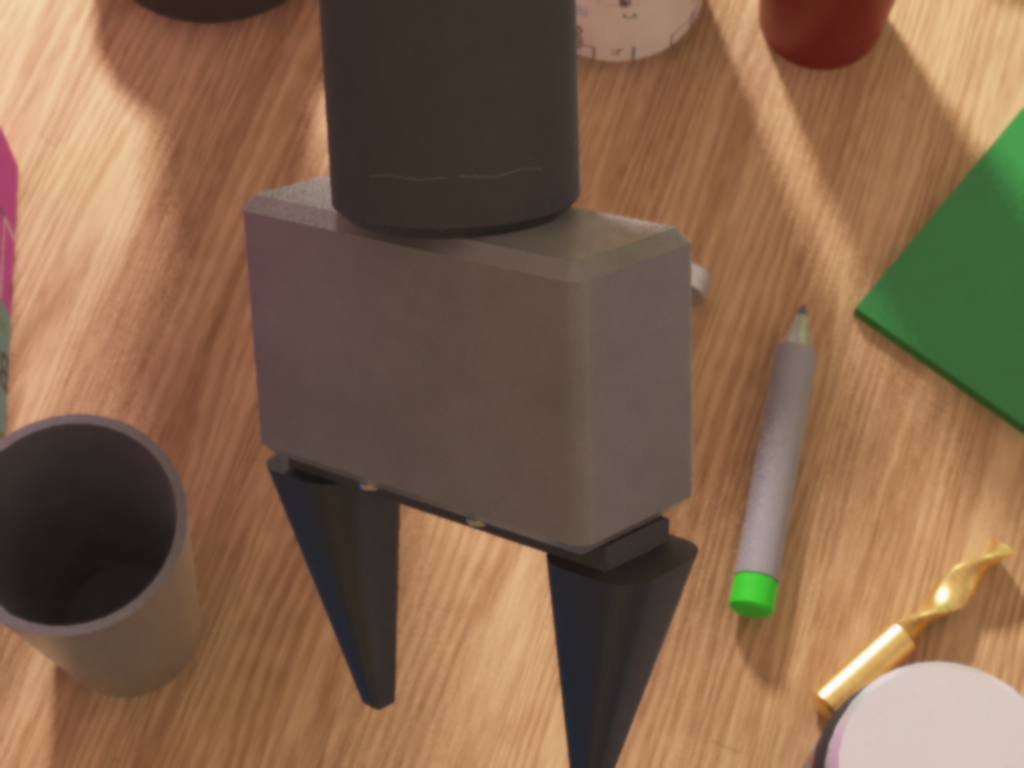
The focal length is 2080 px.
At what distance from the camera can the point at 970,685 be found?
1.851 feet

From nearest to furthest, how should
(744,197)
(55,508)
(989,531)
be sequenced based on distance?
(55,508), (989,531), (744,197)

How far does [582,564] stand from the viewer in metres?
0.44

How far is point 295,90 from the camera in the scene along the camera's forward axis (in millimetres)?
777

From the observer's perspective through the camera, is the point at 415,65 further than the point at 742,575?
No

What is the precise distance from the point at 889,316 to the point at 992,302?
0.04 meters

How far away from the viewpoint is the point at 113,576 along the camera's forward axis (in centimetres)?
69.6

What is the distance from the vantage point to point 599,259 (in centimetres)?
41.7

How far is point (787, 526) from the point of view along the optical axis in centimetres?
69.8

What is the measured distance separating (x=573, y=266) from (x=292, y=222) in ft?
0.26

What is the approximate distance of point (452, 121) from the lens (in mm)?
421

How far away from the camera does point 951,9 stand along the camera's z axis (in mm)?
791

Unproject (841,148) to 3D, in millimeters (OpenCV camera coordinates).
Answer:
(121, -87, 767)

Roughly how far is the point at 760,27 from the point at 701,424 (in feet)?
0.54

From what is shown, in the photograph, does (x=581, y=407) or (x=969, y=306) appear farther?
(x=969, y=306)

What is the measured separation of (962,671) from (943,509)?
150 mm

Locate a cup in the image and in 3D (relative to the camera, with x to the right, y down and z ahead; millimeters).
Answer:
(97, 553), at (-136, 56, 685)

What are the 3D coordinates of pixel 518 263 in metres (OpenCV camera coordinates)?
(0.001, -0.024, 0.420)
